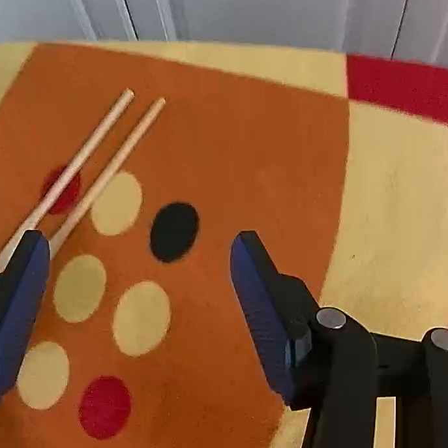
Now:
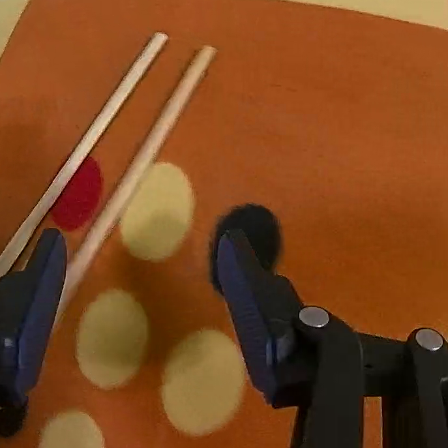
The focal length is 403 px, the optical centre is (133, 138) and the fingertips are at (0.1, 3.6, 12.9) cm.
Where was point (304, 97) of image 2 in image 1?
[225, 136]
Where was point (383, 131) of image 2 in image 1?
[277, 162]
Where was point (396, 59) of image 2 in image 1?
[294, 115]
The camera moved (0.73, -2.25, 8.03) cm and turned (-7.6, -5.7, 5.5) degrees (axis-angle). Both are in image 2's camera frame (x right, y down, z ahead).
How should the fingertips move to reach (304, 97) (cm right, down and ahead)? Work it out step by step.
Match in image 1: (225, 136)
Lens distortion: too large to triangulate
Depth ≈ 15.9 cm
Right of the camera ≈ 7.2 cm
Down from the camera ≈ -1.7 cm
From the fingertips = (right, down, depth) − fingertips = (7.2, -1.7, 15.9) − (0.1, 3.6, 12.9) = (7.1, -5.3, 3.0) cm
Would the fingertips close on that exact spot? no
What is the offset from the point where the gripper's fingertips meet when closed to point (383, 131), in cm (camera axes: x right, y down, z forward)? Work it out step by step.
Match in image 1: (277, 162)
Lens distortion: too large to triangulate
Depth ≈ 14.0 cm
Right of the camera ≈ 10.1 cm
Down from the camera ≈ -0.3 cm
From the fingertips = (right, down, depth) − fingertips = (10.1, -0.3, 14.0) − (0.1, 3.6, 12.9) = (10.0, -3.9, 1.1) cm
Would the fingertips close on that exact spot? no
